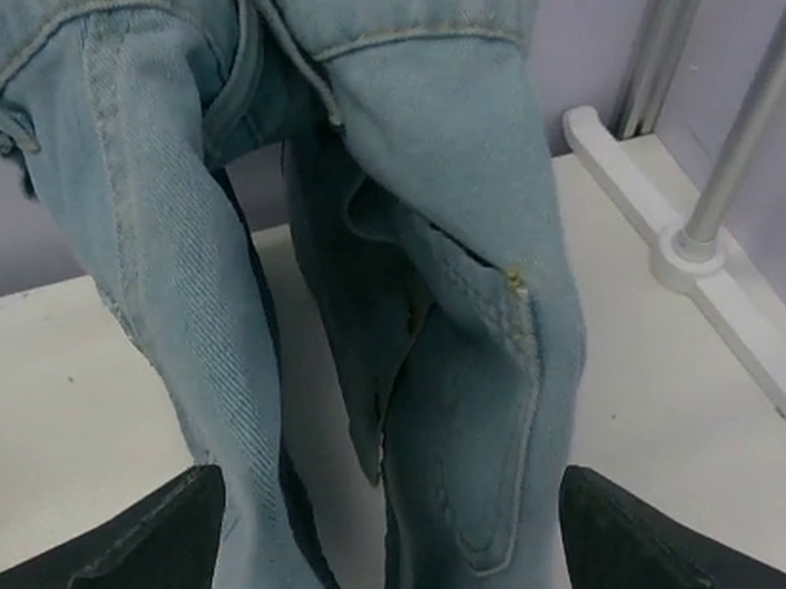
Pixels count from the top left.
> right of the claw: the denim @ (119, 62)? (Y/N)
N
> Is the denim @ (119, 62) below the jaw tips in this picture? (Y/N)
N
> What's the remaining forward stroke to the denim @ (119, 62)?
10.0 cm
